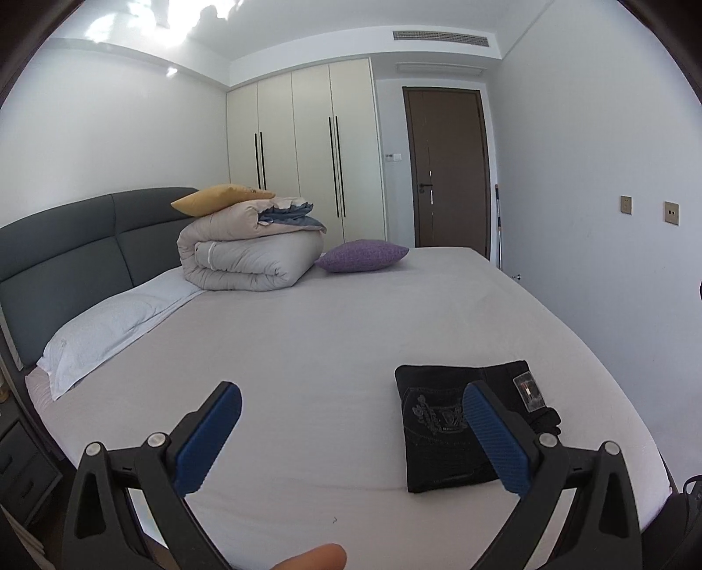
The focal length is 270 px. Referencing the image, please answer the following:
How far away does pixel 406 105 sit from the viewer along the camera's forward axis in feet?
7.89

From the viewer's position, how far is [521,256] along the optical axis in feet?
7.53

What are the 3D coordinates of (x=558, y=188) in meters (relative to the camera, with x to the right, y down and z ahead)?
(1.622, -0.900, 1.508)

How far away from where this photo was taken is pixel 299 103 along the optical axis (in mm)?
2011

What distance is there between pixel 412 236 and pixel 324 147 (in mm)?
1403

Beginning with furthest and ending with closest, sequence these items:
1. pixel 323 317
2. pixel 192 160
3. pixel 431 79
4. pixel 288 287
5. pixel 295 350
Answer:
pixel 431 79 > pixel 192 160 > pixel 288 287 > pixel 323 317 > pixel 295 350

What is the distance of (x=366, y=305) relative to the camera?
871 millimetres

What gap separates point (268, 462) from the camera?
338mm

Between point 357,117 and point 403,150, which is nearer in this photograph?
point 357,117

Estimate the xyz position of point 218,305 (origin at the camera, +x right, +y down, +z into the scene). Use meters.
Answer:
(-0.527, 0.011, 0.981)

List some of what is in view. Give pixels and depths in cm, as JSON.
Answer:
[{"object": "bed", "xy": [334, 333], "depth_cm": 70.8}, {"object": "purple cushion", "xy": [362, 255], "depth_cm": 114.7}, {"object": "rolled duvet", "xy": [250, 259], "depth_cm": 101.7}]

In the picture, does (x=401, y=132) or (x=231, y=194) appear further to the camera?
(x=401, y=132)

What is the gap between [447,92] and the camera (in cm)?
226.9

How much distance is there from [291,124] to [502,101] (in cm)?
224.3

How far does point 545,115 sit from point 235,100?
2.91 metres

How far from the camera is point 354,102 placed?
1.97 meters

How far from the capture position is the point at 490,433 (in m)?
0.09

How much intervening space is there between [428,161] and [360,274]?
2.19 meters
